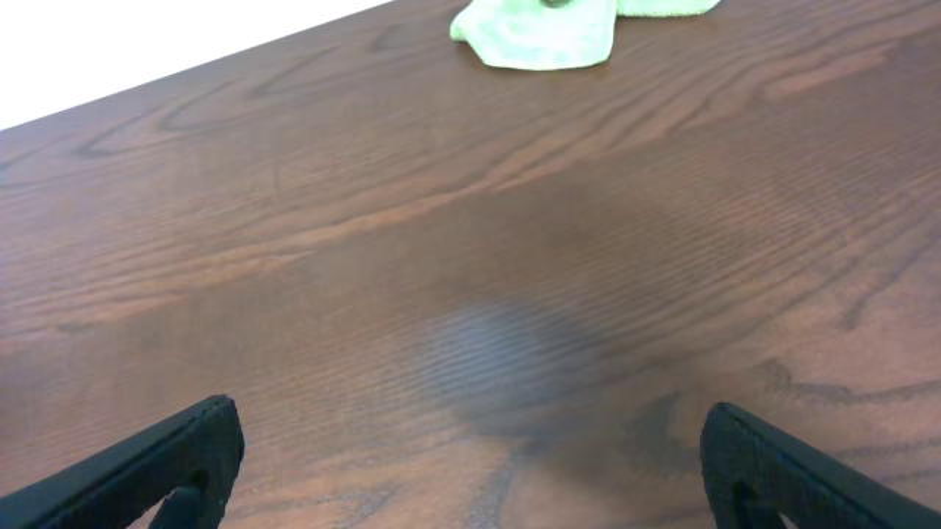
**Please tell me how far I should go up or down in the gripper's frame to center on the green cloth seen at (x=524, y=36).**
It's 80 mm up in the gripper's frame.

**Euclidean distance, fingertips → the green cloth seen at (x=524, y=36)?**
Looks like 429 mm.

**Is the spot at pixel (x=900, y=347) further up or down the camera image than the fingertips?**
In the camera image, the spot at pixel (x=900, y=347) appears further up.

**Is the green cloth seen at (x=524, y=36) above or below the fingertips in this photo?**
The green cloth seen at (x=524, y=36) appears above the fingertips in the photo.

